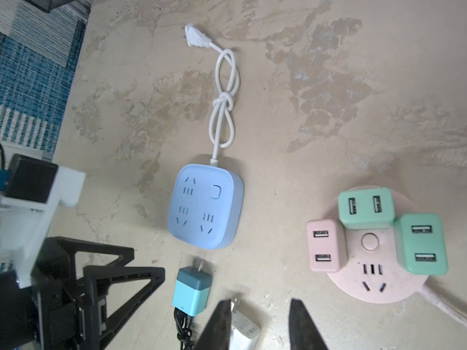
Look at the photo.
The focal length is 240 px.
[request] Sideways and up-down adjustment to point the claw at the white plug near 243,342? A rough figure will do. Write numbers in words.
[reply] Left two centimetres, down seventeen centimetres
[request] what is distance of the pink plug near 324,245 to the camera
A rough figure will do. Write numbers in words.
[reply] Nineteen centimetres
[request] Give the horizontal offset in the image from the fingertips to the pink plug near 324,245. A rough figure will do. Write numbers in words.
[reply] Right five centimetres
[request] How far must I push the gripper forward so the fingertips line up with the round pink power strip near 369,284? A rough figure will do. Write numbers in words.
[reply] Nine centimetres
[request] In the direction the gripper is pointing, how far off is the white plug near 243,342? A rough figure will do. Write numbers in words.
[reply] Ten centimetres
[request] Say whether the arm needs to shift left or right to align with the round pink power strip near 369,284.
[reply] Right
